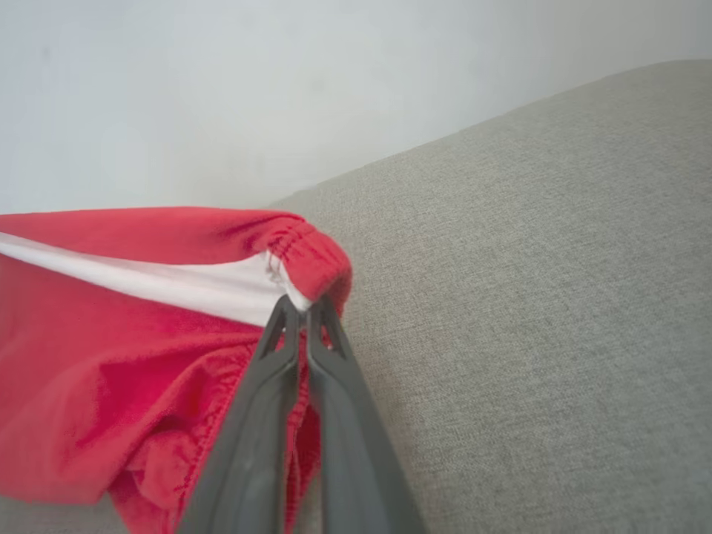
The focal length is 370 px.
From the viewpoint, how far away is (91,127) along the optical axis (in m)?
0.518

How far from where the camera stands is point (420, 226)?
0.816 ft

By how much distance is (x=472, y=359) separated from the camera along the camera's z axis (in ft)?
0.522

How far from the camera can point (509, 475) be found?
12.2 centimetres

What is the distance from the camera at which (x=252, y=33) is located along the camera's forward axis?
1.567 feet

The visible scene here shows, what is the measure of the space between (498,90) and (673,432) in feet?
1.691

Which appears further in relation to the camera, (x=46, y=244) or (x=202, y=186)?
(x=202, y=186)

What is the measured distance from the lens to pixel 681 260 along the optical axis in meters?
0.169

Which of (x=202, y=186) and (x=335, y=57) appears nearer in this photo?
(x=335, y=57)

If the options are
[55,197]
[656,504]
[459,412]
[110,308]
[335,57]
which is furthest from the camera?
[55,197]

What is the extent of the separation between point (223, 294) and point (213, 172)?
49.2 centimetres

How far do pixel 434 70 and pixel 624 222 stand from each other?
400mm

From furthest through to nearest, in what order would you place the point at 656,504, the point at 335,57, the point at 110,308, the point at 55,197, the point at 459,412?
the point at 55,197 → the point at 335,57 → the point at 110,308 → the point at 459,412 → the point at 656,504

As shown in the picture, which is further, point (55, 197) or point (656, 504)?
point (55, 197)

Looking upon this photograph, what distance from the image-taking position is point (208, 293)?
137mm

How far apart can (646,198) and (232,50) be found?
0.491 m

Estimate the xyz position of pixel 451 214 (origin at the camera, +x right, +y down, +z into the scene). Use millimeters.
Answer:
(62, -34, 249)

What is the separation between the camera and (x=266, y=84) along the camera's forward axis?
0.510 meters

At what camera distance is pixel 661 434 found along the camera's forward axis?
0.120 meters

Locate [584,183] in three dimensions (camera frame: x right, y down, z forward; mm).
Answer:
(136, -49, 232)

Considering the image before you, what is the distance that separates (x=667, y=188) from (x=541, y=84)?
391 millimetres

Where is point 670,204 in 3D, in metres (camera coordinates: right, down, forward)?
(0.160, -0.032, 0.198)

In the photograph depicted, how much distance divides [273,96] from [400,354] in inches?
18.34
